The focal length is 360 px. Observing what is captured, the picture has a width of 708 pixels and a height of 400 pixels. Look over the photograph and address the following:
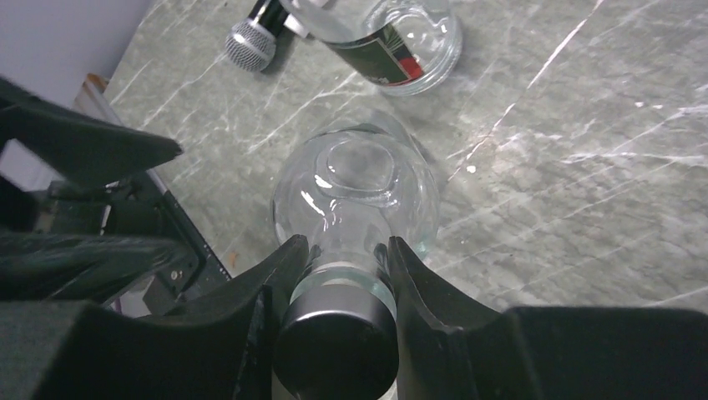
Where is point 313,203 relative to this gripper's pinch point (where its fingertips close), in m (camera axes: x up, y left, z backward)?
(0.016, 0.015, -0.011)

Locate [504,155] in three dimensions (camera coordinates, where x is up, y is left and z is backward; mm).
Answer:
(34, -115, -289)

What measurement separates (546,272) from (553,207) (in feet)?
0.161

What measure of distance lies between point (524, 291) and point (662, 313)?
0.878 ft

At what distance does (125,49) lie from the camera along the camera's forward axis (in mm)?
580

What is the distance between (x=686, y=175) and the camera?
0.237 metres

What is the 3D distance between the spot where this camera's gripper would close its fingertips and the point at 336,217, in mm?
13

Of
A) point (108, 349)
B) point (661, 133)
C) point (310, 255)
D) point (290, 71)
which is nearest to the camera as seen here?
point (108, 349)

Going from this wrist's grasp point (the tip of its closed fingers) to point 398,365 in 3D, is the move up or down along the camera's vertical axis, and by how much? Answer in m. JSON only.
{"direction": "down", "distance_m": 0.022}

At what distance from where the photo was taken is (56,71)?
21.31 inches

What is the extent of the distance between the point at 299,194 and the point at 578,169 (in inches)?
8.48

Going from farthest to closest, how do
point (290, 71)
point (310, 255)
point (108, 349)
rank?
point (290, 71), point (310, 255), point (108, 349)

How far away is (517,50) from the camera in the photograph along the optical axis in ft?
0.955

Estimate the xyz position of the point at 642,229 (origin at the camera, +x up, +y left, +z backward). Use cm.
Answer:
(-2.1, -19.3, -24.5)

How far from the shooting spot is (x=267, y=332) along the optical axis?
0.285ft

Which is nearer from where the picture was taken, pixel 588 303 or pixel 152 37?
pixel 588 303

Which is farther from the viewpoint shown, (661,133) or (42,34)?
(42,34)

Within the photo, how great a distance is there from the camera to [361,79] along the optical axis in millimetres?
354

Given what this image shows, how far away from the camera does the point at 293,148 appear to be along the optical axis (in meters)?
0.383

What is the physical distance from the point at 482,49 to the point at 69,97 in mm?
635

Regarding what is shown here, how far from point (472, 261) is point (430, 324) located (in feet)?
0.813

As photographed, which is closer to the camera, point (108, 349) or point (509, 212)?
point (108, 349)

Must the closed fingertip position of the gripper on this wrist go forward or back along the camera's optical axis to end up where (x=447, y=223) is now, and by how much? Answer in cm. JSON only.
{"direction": "forward", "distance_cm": 15.5}

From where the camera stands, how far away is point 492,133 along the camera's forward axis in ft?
0.967

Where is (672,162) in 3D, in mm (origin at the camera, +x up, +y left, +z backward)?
(25, -210, -241)

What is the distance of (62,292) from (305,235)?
0.124 m

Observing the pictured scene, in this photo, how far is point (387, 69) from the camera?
0.891 ft
